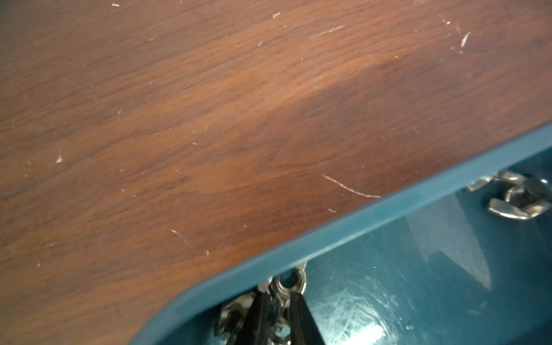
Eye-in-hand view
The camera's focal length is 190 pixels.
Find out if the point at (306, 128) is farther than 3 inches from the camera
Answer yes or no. Yes
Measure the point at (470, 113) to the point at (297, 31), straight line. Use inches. Approximately 5 inches.
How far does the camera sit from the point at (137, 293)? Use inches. It's about 4 inches away.
